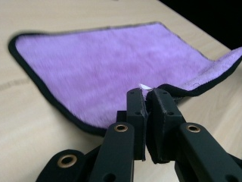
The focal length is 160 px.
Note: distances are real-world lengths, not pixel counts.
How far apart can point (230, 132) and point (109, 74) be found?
8.71 inches

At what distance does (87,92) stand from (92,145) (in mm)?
76

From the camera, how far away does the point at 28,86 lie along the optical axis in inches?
8.21

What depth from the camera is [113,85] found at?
0.835 feet

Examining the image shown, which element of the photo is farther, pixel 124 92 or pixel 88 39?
pixel 88 39

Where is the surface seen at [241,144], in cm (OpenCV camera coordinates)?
(19.3, 8.6, 24.8)

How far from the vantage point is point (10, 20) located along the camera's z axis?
0.941ft

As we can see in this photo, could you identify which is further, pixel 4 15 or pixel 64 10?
pixel 64 10

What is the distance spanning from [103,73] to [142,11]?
0.349m

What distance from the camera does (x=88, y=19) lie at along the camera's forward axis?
37.4cm

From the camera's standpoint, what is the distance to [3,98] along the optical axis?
0.622 feet

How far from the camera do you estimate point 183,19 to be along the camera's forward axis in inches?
23.74

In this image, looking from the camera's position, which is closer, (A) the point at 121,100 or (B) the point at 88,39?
(A) the point at 121,100

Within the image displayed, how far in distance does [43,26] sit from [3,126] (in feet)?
0.661

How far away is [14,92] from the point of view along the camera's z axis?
0.649 ft

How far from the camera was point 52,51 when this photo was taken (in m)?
0.265

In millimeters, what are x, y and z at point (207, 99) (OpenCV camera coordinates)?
(166, 15, 303)
